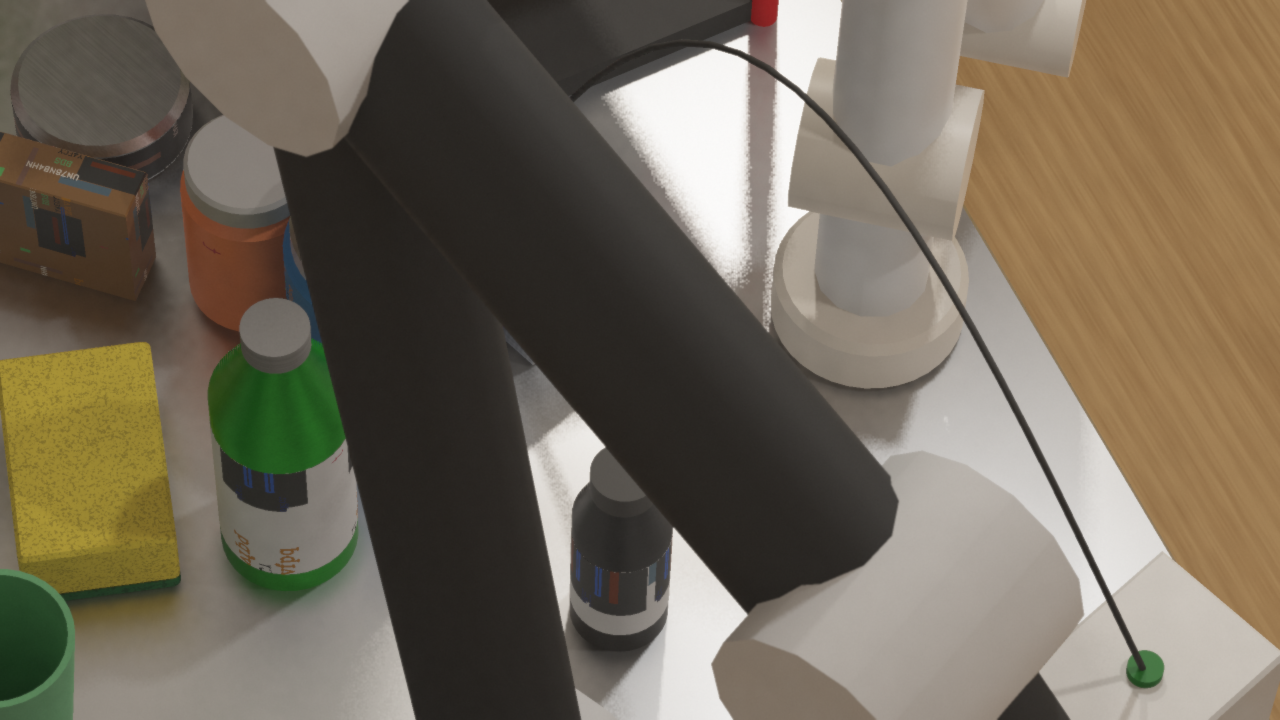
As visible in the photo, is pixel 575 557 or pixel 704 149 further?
pixel 704 149

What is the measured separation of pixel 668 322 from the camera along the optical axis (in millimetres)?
1486

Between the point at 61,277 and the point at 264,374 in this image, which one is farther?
the point at 61,277

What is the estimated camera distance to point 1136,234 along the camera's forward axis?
3170 mm

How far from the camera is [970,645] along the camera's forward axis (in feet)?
4.843

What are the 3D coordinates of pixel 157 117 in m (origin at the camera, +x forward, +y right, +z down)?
(2.193, -0.228, -0.114)

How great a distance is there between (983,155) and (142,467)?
4.028 ft

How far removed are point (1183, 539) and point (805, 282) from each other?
3.090 feet

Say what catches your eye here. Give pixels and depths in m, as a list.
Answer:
- bottle (618, 560): 2.015 m
- sponge (88, 471): 2.079 m

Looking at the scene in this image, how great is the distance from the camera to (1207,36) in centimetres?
326.5

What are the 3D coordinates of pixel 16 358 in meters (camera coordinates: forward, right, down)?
(2.112, -0.283, -0.001)

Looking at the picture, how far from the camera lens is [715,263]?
2198mm

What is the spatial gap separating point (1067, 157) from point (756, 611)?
174.5 centimetres

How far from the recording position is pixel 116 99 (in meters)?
2.198

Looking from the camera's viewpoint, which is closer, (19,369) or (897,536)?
(897,536)

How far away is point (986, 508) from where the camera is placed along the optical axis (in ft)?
4.895

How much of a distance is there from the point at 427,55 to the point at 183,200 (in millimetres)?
638

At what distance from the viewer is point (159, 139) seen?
2193 millimetres
